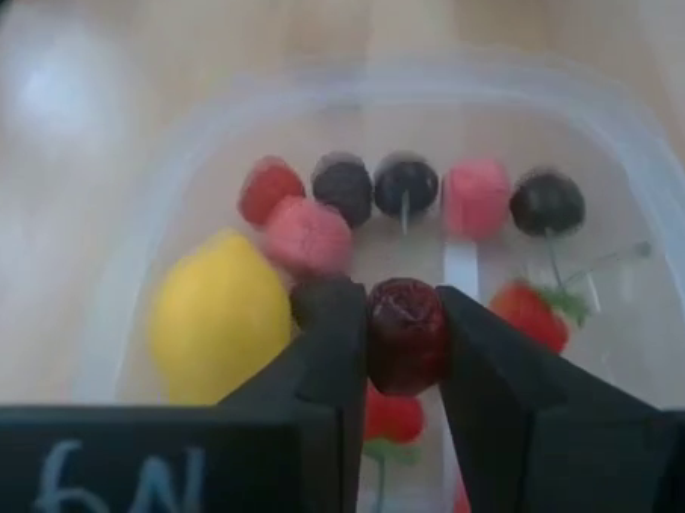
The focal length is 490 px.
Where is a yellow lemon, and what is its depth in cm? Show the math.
Location: (221, 303)
Endpoints: (157, 362), (276, 273)
Size in pixels = sqrt((276 - 157)^2 + (362 - 273)^2) = 149 px
Physical size ≈ 4.3 cm
Distance = focal length * physical size / size in pixels = 490 * 4.3 / 149 = 14.1 cm
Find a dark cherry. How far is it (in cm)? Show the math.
Location: (409, 345)
Endpoints: (407, 395), (410, 279)
Size in pixels = sqrt((410 - 407)^2 + (395 - 279)^2) = 116 px
Physical size ≈ 2.3 cm
Distance = focal length * physical size / size in pixels = 490 * 2.3 / 116 = 9.7 cm
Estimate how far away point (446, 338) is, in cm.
9.2
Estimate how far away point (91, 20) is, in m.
0.311
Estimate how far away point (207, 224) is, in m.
0.214
